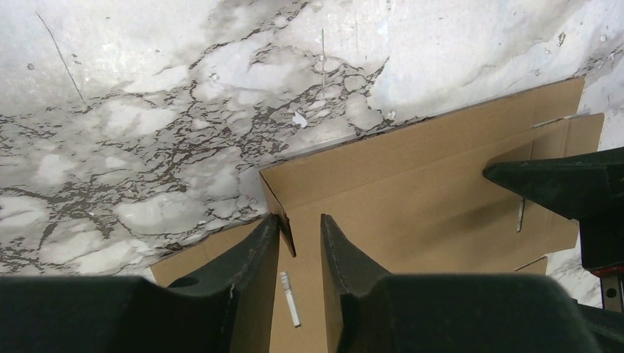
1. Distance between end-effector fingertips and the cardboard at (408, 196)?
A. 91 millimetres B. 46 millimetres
A. 91 millimetres
